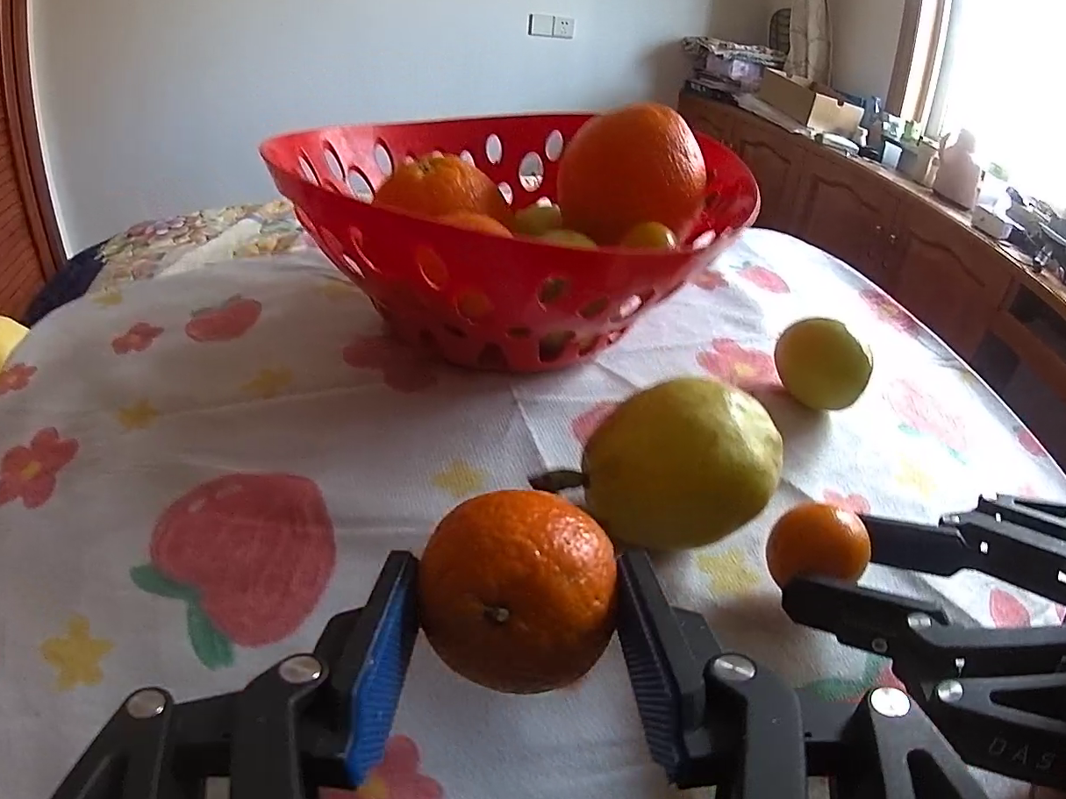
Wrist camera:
[request] Depth comparison between the red perforated basket at x=479, y=298 and the large orange at x=518, y=572: which is farther? Tell me briefly.
[reply] The red perforated basket is farther.
[request] Any idea how wide the large orange at x=518, y=572 is? I need it in inches. Tell me briefly.
[reply] roughly 1.6 inches
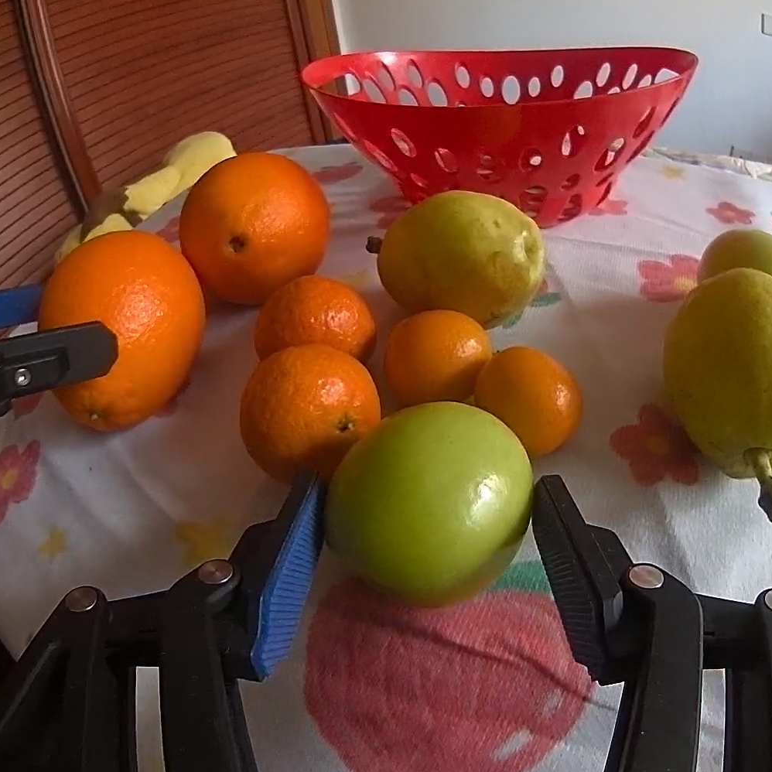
[request] Depth comparison between the green apple at x=431, y=500 and the red perforated basket at x=542, y=129: which is farther? Tell me briefly.
[reply] The red perforated basket is farther.
[request] Any idea how wide the green apple at x=431, y=500 is? I need it in inches. Tell me briefly.
[reply] roughly 1.7 inches
